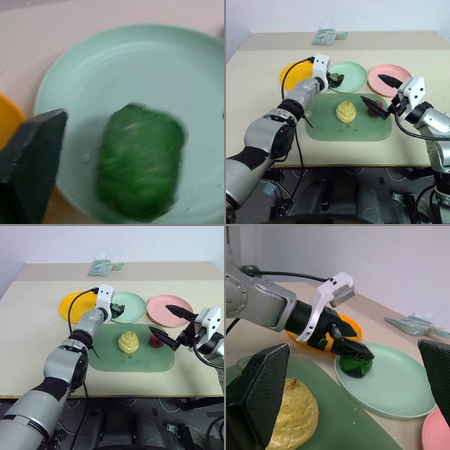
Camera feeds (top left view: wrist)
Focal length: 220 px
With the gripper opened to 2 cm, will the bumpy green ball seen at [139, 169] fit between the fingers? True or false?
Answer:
false
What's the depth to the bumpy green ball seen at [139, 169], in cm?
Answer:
about 10 cm
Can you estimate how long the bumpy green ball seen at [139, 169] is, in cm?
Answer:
about 6 cm
